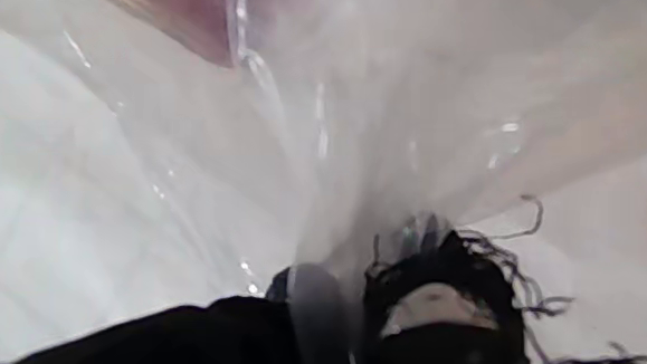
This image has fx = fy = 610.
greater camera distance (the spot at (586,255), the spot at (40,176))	spot at (40,176)
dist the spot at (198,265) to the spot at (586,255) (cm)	28
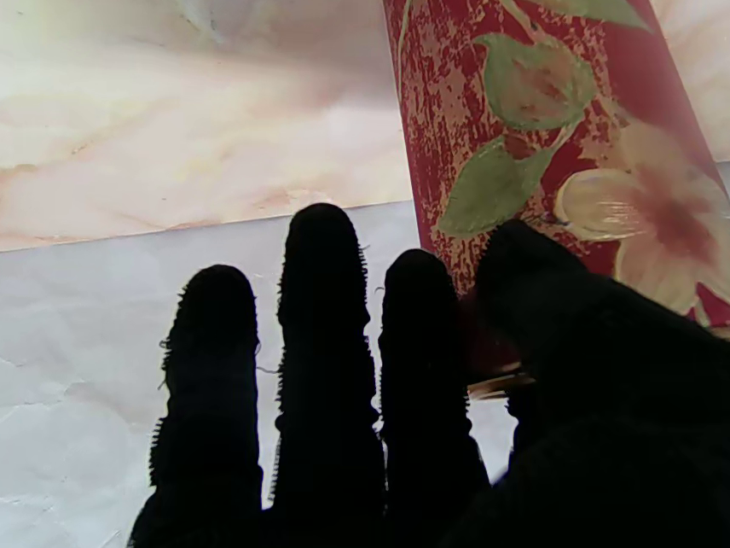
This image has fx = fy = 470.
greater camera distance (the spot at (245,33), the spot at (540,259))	spot at (245,33)
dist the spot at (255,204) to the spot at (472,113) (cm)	23
